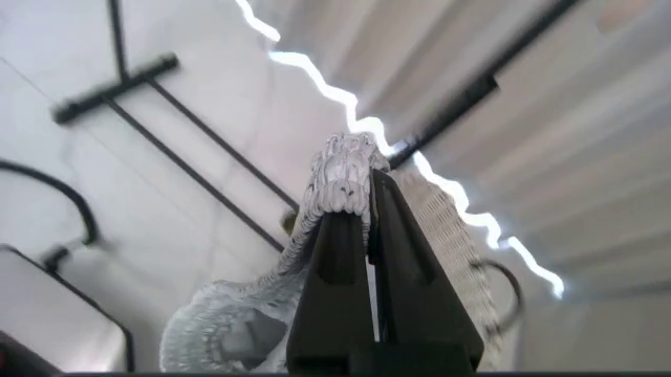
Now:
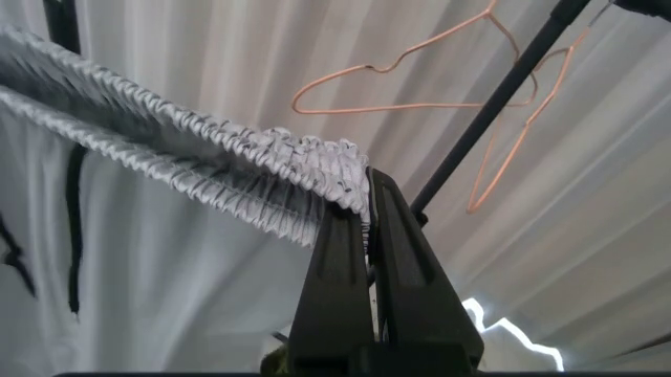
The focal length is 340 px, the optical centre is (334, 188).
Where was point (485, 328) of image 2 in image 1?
[499, 245]
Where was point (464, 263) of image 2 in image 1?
[493, 177]
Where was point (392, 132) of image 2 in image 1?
[456, 15]
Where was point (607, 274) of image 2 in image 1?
[641, 213]
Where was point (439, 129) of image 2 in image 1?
[513, 18]
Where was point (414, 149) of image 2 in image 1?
[476, 39]
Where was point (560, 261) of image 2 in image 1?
[596, 191]
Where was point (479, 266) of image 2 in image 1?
[508, 183]
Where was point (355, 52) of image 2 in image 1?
out of view
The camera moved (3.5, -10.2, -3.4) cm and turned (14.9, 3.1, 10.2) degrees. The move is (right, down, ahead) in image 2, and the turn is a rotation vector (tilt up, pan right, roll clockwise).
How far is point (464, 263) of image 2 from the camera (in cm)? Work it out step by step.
Same point in image 1: (493, 177)
Lens distortion: small
With the camera's turn undone = (493, 177) rotated by (-14.9, -3.1, -10.2) degrees = (477, 239)
Parallax in y = 239 - 263 = -24 px
Pixels from centre = 239 - 188 = 51 px
Depth = (focal length * move down - pixels from centre * move ahead) / parallax = (340 * (-10.2) - 51 * (-3.4)) / (-24) = (-3468 - (-173.4)) / (-24) = -3294.6 / (-24) = 137.3 cm
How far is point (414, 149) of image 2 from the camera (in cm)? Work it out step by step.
Same point in image 1: (476, 39)
Lens distortion: small
With the camera's turn undone = (476, 39) rotated by (-14.9, -3.1, -10.2) degrees = (426, 118)
Parallax in y = 118 - 149 = -31 px
Pixels from centre = 118 - 188 = -70 px
Depth = (focal length * move down - pixels from centre * move ahead) / parallax = (340 * (-10.2) - (-70) * (-3.4)) / (-31) = (-3468 - 238) / (-31) = -3706 / (-31) = 119.5 cm
